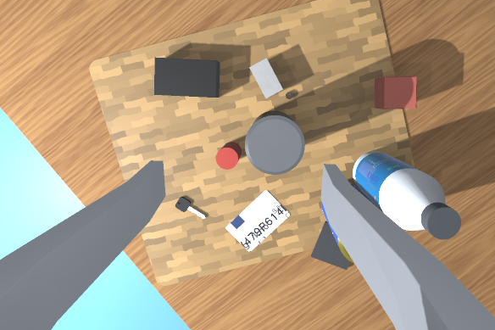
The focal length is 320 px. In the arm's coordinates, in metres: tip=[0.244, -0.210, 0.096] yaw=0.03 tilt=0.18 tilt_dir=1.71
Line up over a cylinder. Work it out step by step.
Cylinder: at (229, 155)
Where the gripper would land: (256, 138)
Gap right in the picture ≈ -0.038 m
Gap up in the picture ≈ -0.033 m
Picture right, in the arm's axes = (cos(yaw), sin(yaw)) = (cos(0.03), sin(0.03)) = (1.000, 0.030)
Picture up, in the arm's axes = (-sin(yaw), cos(yaw)) = (-0.030, 1.000)
Move = gap right × picture right + gap up × picture up = -0.038 × (1.000, 0.030) + (-0.033) × (-0.030, 1.000) = (-0.037, -0.034) m
New position = tip + move = (0.244, -0.210) + (-0.037, -0.034) = (0.207, -0.244) m
Length of the move = √((-0.037)² + (-0.034)²) = 0.050 m
Lined up before the move (within 0.02 m)? 0.050 ≥ 0.02, so no
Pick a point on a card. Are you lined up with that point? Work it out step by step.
Card: at (258, 220)
Where the gripper would land: (256, 138)
Gap right in the picture ≈ 0.000 m
Gap up in the picture ≈ -0.141 m
Picture right, in the arm's axes = (cos(yaw), sin(yaw)) = (cos(0.03), sin(0.03)) = (1.000, 0.030)
Picture up, in the arm's axes = (-sin(yaw), cos(yaw)) = (-0.030, 1.000)
Move = gap right × picture right + gap up × picture up = 0.000 × (1.000, 0.030) + (-0.141) × (-0.030, 1.000) = (0.004, -0.141) m
New position = tip + move = (0.244, -0.210) + (0.004, -0.141) = (0.248, -0.351) m
Length of the move = √(0.004² + (-0.141)²) = 0.141 m
Lined up (within 0.02 m)? 0.141 ≥ 0.02, so no
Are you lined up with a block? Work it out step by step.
Block: at (266, 78)
Where the gripper would land: (256, 138)
Gap right in the picture ≈ 0.007 m
Gap up in the picture ≈ 0.070 m
Picture right, in the arm's axes = (cos(yaw), sin(yaw)) = (cos(0.03), sin(0.03)) = (1.000, 0.030)
Picture up, in the arm's axes = (-sin(yaw), cos(yaw)) = (-0.030, 1.000)
Move = gap right × picture right + gap up × picture up = 0.007 × (1.000, 0.030) + 0.070 × (-0.030, 1.000) = (0.005, 0.070) m
New position = tip + move = (0.244, -0.210) + (0.005, 0.070) = (0.249, -0.140) m
Length of the move = √(0.005² + 0.070²) = 0.070 m
Lined up (within 0.02 m)? 0.070 ≥ 0.02, so no
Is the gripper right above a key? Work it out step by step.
Key: at (187, 207)
Where the gripper would land: (256, 138)
Gap right in the picture ≈ -0.106 m
Gap up in the picture ≈ -0.122 m
Picture right, in the arm's axes = (cos(yaw), sin(yaw)) = (cos(0.03), sin(0.03)) = (1.000, 0.030)
Picture up, in the arm's axes = (-sin(yaw), cos(yaw)) = (-0.030, 1.000)
Move = gap right × picture right + gap up × picture up = -0.106 × (1.000, 0.030) + (-0.122) × (-0.030, 1.000) = (-0.102, -0.125) m
New position = tip + move = (0.244, -0.210) + (-0.102, -0.125) = (0.142, -0.335) m
Length of the move = √((-0.102)² + (-0.125)²) = 0.161 m
Lined up (within 0.02 m)? 0.161 ≥ 0.02, so no
